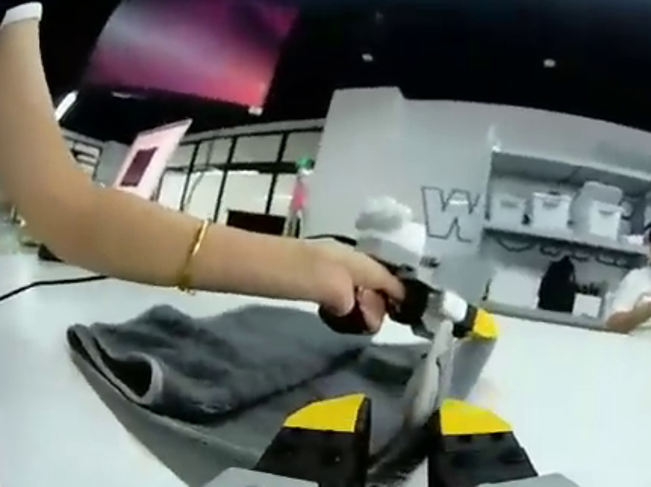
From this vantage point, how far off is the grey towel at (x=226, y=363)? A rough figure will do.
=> 23 cm
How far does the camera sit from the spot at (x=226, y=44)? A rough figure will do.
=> 71 cm
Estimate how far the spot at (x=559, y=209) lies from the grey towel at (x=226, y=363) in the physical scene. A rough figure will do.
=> 224 cm
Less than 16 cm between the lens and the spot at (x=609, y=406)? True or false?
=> false
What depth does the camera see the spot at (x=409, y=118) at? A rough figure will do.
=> 302 cm
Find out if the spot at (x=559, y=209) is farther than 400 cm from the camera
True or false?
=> false
